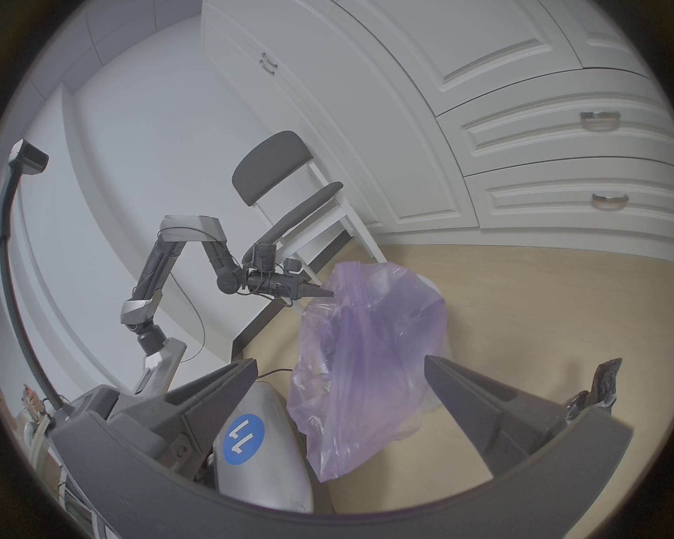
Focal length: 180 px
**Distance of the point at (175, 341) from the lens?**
42.2cm

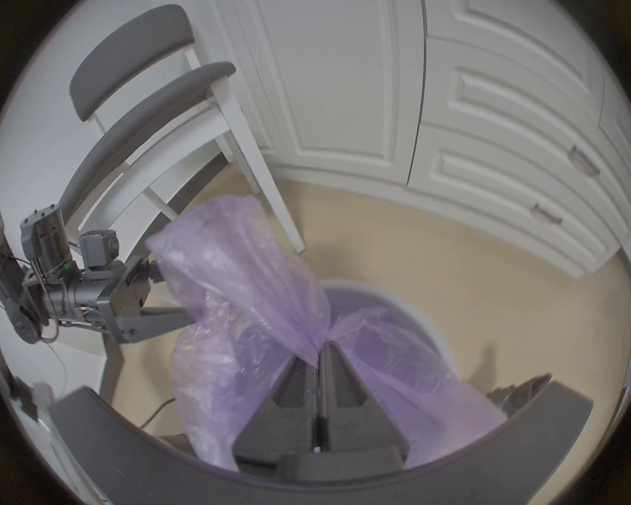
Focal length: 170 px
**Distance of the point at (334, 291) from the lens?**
16.1cm

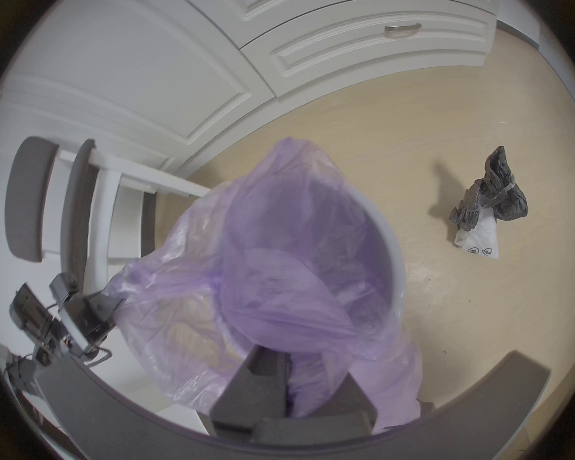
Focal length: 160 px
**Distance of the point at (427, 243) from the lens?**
27.2cm

